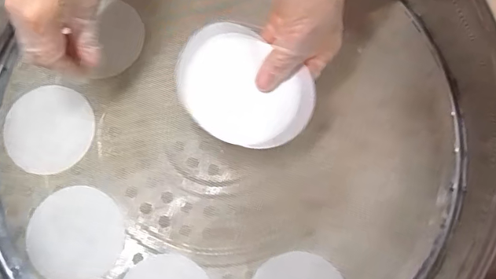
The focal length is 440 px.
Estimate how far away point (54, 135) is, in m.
0.465
